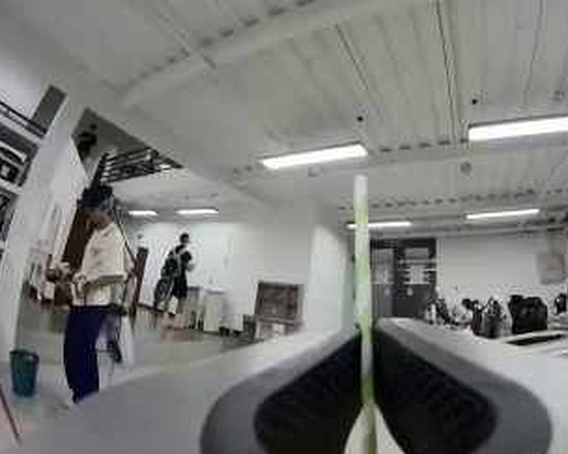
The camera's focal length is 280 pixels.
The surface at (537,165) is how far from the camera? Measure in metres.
Approximately 2.391 metres
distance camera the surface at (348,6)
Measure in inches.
Approximately 47.4 inches
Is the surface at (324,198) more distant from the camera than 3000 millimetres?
Yes
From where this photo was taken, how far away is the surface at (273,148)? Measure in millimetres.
Approximately 3034 millimetres
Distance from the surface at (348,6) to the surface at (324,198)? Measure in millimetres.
Approximately 2944 millimetres
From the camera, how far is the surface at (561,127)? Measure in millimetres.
Approximately 1353 millimetres
